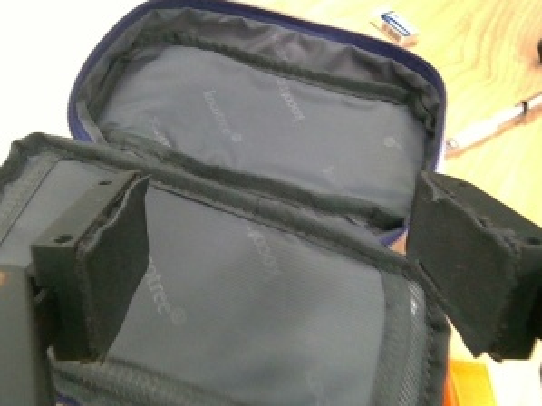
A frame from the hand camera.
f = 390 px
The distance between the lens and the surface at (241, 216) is 18 cm.
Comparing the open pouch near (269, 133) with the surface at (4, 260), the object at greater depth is the open pouch near (269, 133).
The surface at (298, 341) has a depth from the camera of 17 cm.
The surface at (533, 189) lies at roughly 26 cm from the camera.
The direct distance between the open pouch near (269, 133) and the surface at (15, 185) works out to 14 cm.
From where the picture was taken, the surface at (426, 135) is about 26 cm away.
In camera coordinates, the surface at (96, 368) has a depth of 15 cm.
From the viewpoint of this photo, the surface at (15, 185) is 18 cm away.
